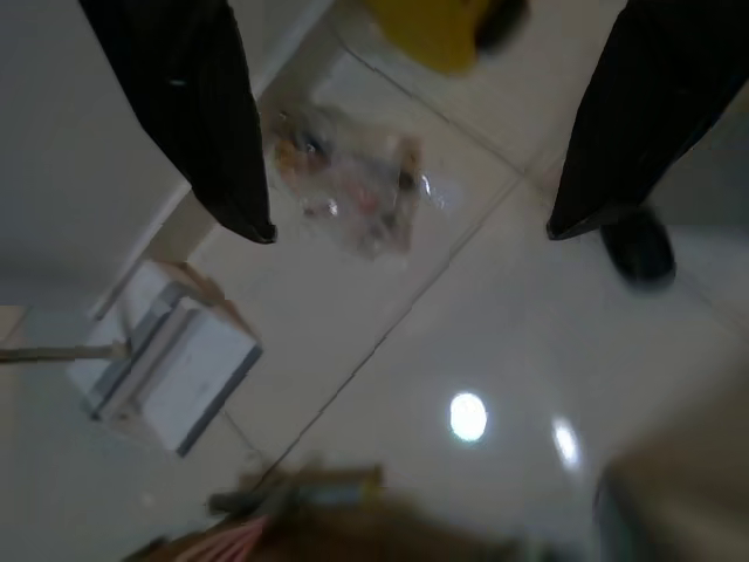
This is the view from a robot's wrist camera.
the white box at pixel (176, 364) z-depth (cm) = 79.5
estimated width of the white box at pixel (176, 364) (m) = 0.244
